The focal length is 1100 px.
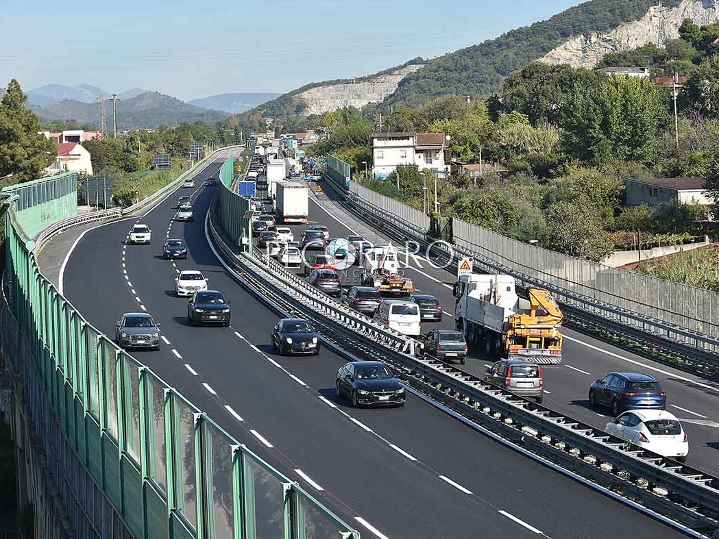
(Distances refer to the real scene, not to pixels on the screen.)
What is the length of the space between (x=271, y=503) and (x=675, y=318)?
125 feet

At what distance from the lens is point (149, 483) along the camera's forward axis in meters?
15.9

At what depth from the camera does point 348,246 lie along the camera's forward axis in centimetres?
7057

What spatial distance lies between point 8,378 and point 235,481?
3853 cm

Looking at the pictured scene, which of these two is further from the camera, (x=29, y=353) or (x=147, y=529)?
(x=29, y=353)

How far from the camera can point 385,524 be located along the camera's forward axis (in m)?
20.9

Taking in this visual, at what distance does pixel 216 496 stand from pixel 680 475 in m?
12.0

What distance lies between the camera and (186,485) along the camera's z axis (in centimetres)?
1402

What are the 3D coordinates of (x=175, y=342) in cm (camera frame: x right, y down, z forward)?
(-728, 288, 4343)

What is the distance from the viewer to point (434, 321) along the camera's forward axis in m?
51.3

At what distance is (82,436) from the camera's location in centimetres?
2199

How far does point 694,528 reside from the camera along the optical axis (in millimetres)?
20180

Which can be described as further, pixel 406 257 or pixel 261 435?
pixel 406 257

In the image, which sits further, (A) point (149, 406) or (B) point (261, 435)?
(B) point (261, 435)

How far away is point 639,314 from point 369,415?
21052mm

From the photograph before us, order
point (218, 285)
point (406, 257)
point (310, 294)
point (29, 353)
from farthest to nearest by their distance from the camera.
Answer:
point (406, 257)
point (218, 285)
point (310, 294)
point (29, 353)

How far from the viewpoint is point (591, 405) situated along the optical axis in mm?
34067

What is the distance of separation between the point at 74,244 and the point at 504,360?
155 feet

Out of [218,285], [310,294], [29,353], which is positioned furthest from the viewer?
[218,285]

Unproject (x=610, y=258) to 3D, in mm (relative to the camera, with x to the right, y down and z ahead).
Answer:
(18071, -789, 78870)

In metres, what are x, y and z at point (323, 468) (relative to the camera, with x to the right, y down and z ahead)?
(-0.84, 4.60, 25.25)

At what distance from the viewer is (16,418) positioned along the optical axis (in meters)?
42.6

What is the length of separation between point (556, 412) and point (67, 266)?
1673 inches
